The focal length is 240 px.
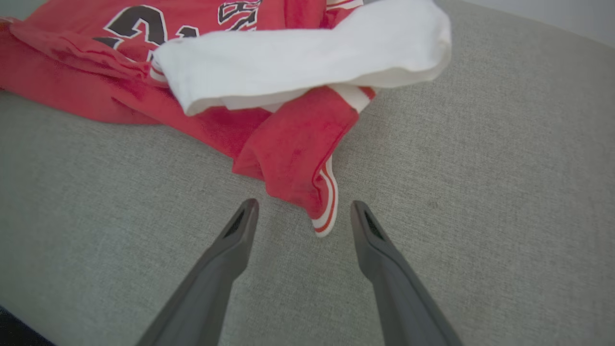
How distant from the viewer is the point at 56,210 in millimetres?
164

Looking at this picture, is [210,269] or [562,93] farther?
[562,93]

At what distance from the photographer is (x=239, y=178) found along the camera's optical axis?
0.166 meters

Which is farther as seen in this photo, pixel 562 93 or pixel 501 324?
pixel 562 93

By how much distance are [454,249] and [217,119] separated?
170 mm

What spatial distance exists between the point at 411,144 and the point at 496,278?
9.9 centimetres

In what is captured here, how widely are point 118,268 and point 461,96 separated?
0.914 ft

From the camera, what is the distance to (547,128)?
0.586 feet

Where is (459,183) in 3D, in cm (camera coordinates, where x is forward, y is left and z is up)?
(16.1, -10.5, -0.9)

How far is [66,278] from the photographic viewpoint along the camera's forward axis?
0.490 ft

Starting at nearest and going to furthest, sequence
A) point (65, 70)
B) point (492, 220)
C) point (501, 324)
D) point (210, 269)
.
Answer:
point (210, 269) < point (501, 324) < point (492, 220) < point (65, 70)

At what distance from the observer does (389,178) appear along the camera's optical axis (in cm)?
16.3

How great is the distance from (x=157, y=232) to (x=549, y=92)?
325 millimetres

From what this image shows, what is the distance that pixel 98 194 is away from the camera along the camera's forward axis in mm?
166

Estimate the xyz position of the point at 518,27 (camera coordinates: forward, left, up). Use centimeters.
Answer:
(22.2, -21.0, 14.2)

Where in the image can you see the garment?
[289,144]

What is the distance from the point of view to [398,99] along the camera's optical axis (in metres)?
0.187

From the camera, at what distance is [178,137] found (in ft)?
0.585
